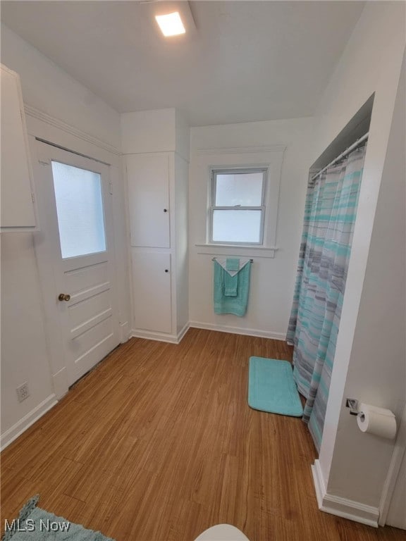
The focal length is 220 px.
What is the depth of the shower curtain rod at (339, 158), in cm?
126.5
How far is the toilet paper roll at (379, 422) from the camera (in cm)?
95.1
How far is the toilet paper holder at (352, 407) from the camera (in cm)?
102.3
